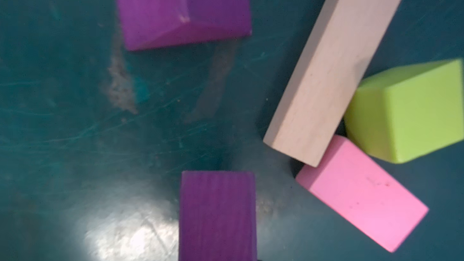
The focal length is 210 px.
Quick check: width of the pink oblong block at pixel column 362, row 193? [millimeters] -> The pink oblong block at pixel column 362, row 193: about 28 mm.
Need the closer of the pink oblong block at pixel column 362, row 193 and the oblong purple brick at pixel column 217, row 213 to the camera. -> The nearer one is the oblong purple brick.
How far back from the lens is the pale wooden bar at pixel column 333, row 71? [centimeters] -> 9.2 cm from the camera.
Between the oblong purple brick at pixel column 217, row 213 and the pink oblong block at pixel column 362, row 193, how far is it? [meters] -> About 0.075 m.
